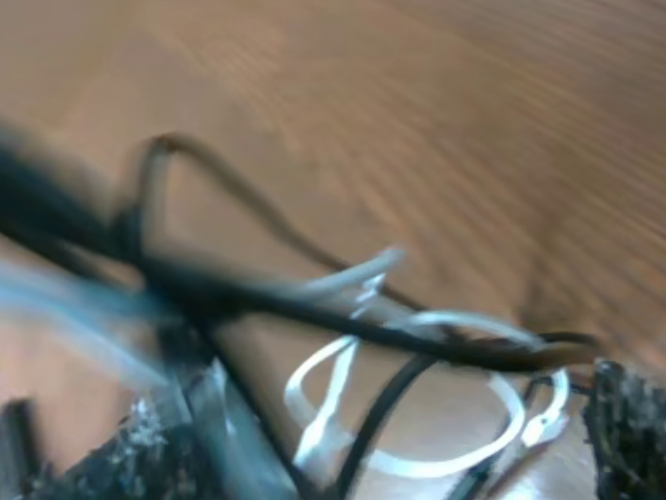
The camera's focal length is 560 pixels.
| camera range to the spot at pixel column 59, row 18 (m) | 0.764 |
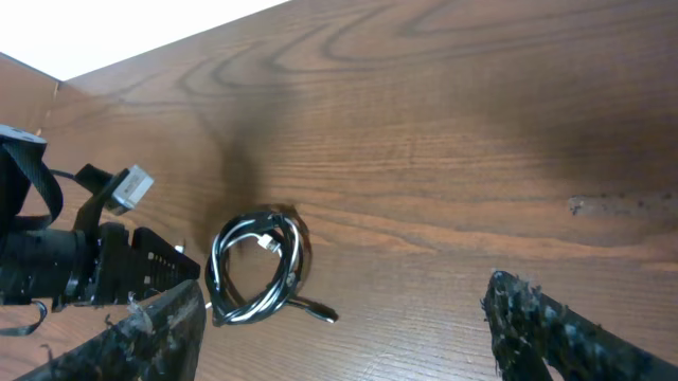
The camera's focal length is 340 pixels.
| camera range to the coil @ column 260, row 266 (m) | 0.389 |
